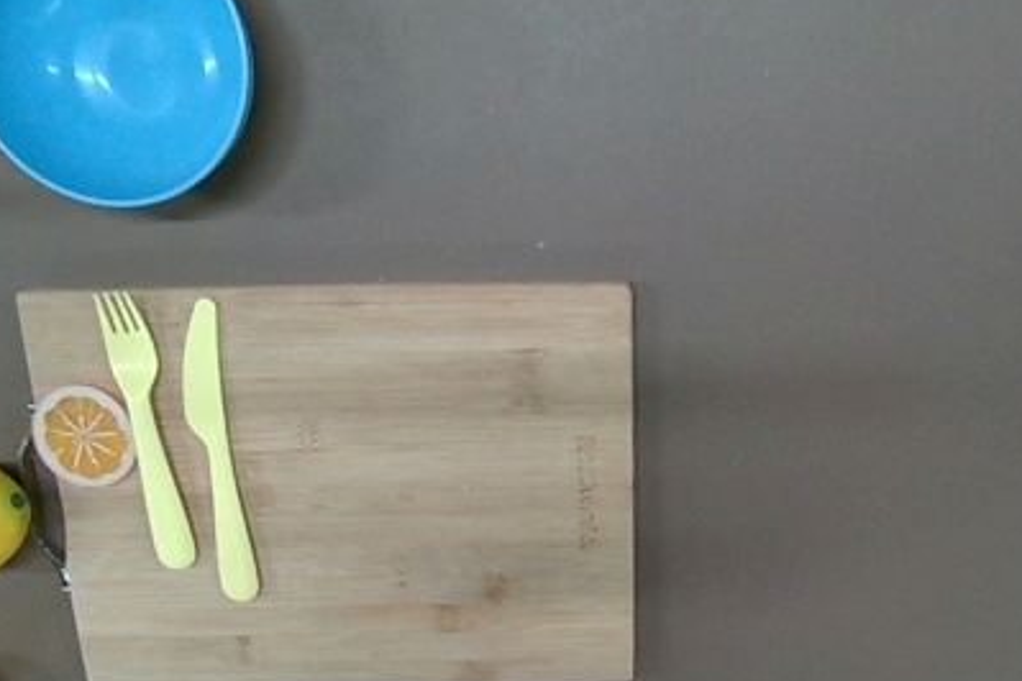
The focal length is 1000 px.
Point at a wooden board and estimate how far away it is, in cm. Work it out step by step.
Pixel: (431, 439)
Edges: (62, 488), (631, 483)
Size in the image = sqrt((631 - 62)^2 + (488 - 483)^2) = 569 px
True size: about 32.0 cm
Distance from the camera = focal length * true size / size in the image = 1000 * 32.0 / 569 = 56.2 cm
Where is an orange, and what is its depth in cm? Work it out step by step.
Pixel: (78, 428)
Edges: (83, 385), (83, 485)
Size in the image = 485 - 385 = 100 px
True size: about 5.7 cm
Distance from the camera = focal length * true size / size in the image = 1000 * 5.7 / 100 = 57.0 cm
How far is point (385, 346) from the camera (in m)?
0.538
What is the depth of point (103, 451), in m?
0.547
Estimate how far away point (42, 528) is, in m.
0.570
